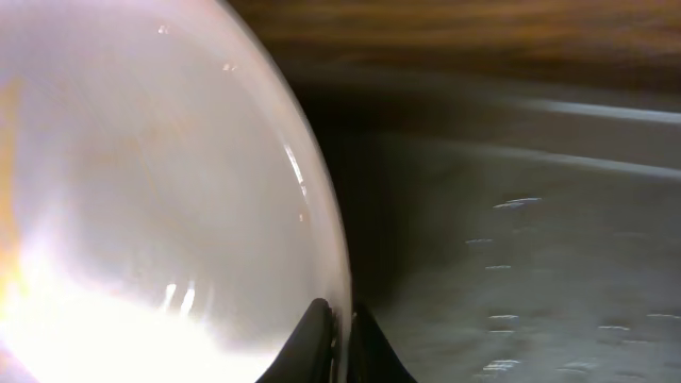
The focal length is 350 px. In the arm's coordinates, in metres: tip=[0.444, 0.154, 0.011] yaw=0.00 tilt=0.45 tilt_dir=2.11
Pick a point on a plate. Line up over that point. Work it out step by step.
Plate: pixel (140, 214)
Where the gripper would land: (349, 296)
Gap right in the picture ~ -0.072 m
Gap up in the picture ~ 0.025 m
Picture right, in the arm's axes = (cos(yaw), sin(yaw)) = (cos(0.00), sin(0.00)) = (1.000, 0.000)
Picture up, in the arm's axes = (-sin(yaw), cos(yaw)) = (0.000, 1.000)
Move = gap right * picture right + gap up * picture up = -0.072 * (1.000, 0.000) + 0.025 * (0.000, 1.000) = (-0.072, 0.025) m
Target = tip + move = (0.444, 0.154) + (-0.072, 0.025) = (0.372, 0.179) m
Distance to move = sqrt((-0.072)**2 + 0.025**2) = 0.076 m
Lined up to begin with (within 0.02 m)? 0.076 >= 0.02, so no
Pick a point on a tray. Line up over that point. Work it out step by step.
Tray: pixel (511, 234)
Where the gripper would land: (349, 296)
Gap right in the picture ~ 0.048 m
Gap up in the picture ~ 0.022 m
Picture right, in the arm's axes = (cos(yaw), sin(yaw)) = (cos(0.00), sin(0.00)) = (1.000, 0.000)
Picture up, in the arm's axes = (-sin(yaw), cos(yaw)) = (0.000, 1.000)
Move = gap right * picture right + gap up * picture up = 0.048 * (1.000, 0.000) + 0.022 * (0.000, 1.000) = (0.048, 0.022) m
Target = tip + move = (0.444, 0.154) + (0.048, 0.022) = (0.492, 0.176) m
Distance to move = sqrt(0.048**2 + 0.022**2) = 0.053 m
Lined up to begin with (within 0.02 m)? 0.053 >= 0.02, so no
